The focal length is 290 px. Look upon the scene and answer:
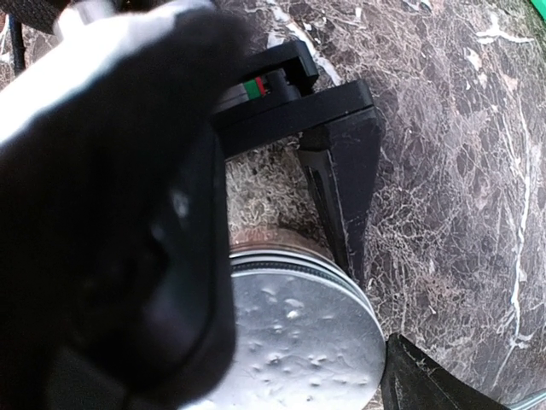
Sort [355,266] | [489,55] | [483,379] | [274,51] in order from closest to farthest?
[274,51] < [355,266] < [489,55] < [483,379]

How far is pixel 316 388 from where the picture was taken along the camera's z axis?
0.280 ft

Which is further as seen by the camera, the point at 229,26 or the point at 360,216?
the point at 229,26

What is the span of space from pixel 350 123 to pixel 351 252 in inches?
1.89

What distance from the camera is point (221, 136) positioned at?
0.08 meters

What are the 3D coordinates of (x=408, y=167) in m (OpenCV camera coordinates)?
(0.079, -0.021, 0.148)

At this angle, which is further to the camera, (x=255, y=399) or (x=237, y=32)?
(x=237, y=32)

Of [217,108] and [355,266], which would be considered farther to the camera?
[355,266]

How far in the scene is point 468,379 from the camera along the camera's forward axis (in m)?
0.16

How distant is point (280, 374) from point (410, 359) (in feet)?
0.14

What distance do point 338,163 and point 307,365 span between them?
6.6 cm

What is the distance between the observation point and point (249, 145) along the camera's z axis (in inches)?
3.26

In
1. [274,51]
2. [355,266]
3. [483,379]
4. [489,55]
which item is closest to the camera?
[274,51]

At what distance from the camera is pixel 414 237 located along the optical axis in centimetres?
15.1

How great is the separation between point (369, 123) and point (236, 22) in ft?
0.36

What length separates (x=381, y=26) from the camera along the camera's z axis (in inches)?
5.54

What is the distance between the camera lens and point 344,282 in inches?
3.46

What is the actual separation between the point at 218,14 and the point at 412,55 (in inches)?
4.55

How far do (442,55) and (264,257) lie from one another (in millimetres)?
163

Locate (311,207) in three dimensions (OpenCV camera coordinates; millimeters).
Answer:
(24, 1, 151)

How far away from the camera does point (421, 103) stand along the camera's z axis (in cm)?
14.4

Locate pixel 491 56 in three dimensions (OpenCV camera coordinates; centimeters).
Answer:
(15.4, -10.1, 13.9)

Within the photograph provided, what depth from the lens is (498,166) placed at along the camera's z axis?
0.15 m
